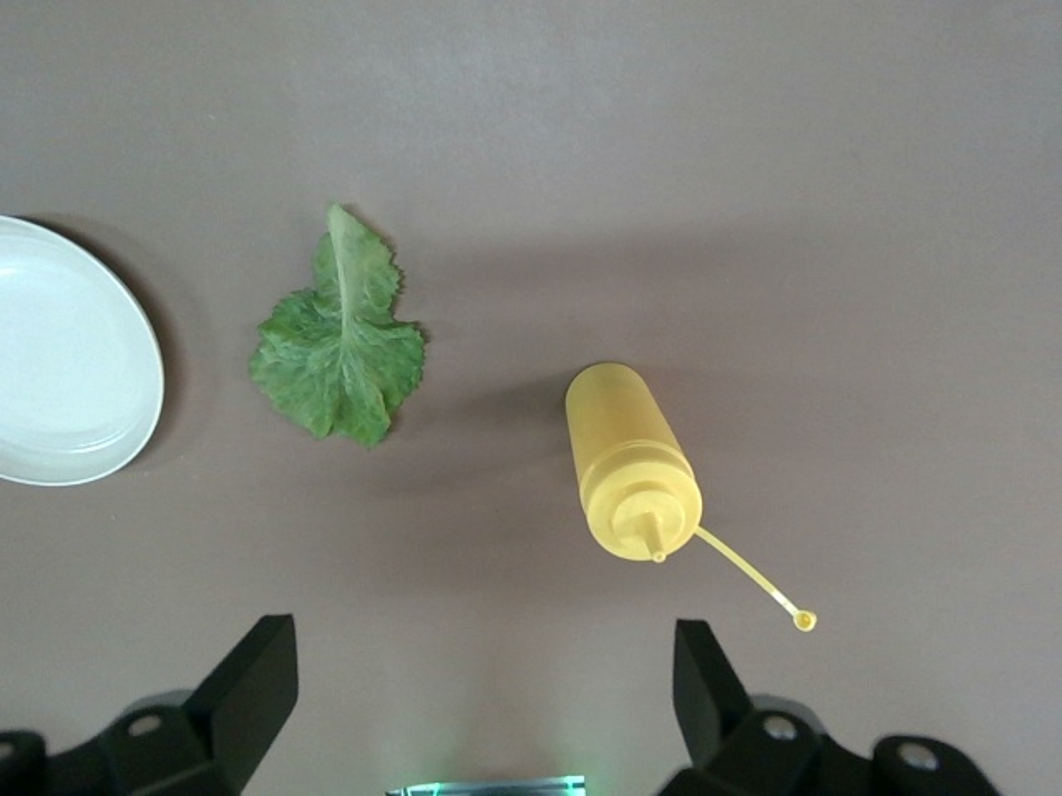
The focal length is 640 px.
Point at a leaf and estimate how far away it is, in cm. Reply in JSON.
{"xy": [334, 364], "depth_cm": 46.2}
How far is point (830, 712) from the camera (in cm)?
61.3
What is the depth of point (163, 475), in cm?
50.9
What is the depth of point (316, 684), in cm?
58.8
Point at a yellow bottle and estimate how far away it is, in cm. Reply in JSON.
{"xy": [639, 493], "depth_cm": 32.8}
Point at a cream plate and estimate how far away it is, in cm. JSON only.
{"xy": [78, 347], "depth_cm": 46.6}
